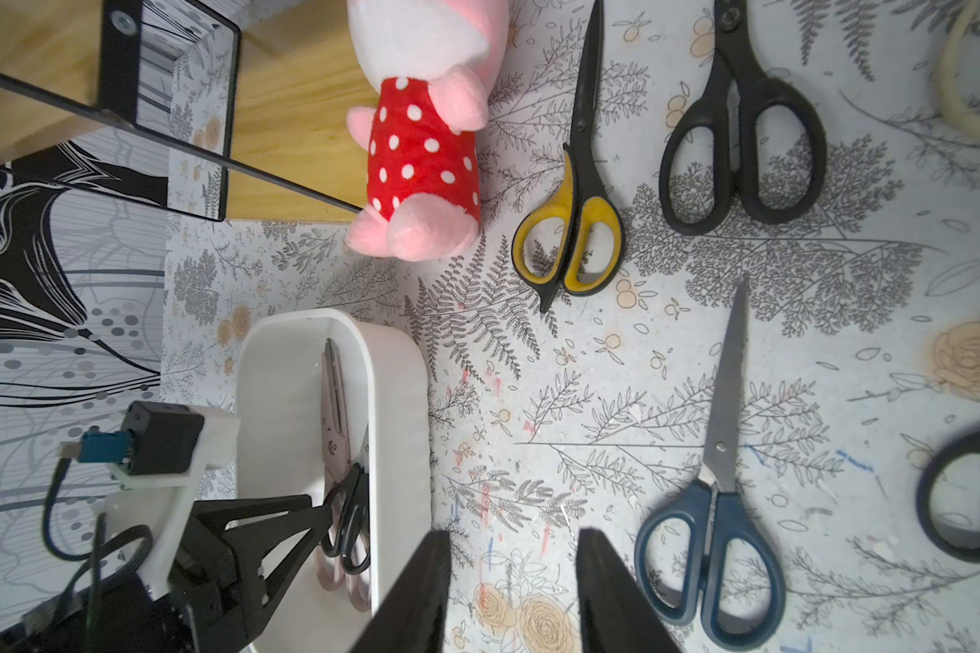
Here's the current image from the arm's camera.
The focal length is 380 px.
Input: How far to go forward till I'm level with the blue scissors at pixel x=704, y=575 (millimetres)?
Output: 60 mm.
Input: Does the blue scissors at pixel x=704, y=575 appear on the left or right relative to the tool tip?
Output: Right.
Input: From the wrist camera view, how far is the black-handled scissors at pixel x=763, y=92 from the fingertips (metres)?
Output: 0.219 m.
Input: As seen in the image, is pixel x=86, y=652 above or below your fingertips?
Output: Below.
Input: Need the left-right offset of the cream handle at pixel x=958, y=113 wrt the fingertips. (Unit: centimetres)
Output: 18.2 cm to the right.
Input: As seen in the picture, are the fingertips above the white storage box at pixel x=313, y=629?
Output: Yes.
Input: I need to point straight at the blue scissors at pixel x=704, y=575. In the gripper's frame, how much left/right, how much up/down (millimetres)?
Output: 97 mm to the right, 101 mm down.
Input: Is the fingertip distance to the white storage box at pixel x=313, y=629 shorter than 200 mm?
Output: No.
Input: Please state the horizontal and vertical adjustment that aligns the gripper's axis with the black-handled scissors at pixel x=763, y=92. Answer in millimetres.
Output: 120 mm to the right, 104 mm up.
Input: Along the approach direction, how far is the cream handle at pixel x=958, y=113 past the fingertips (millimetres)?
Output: 115 mm.
